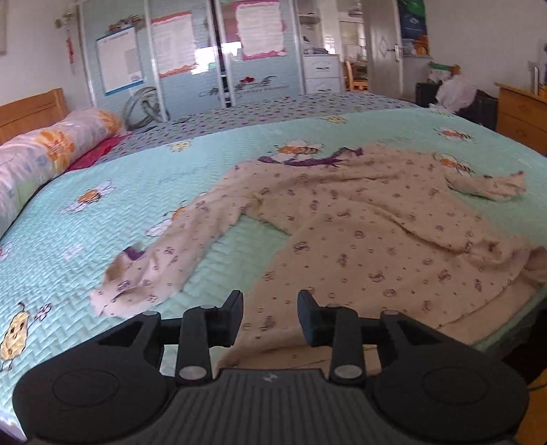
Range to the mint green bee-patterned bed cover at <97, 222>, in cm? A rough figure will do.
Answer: Approximately 46 centimeters
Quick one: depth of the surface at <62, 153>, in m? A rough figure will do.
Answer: Approximately 0.78 meters
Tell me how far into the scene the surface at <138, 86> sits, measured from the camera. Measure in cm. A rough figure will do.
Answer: Approximately 203 centimeters
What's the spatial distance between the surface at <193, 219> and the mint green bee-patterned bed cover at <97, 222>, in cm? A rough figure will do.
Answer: Approximately 26 centimeters
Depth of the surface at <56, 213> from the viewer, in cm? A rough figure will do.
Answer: Approximately 54 centimeters
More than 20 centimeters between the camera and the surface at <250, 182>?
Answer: Yes
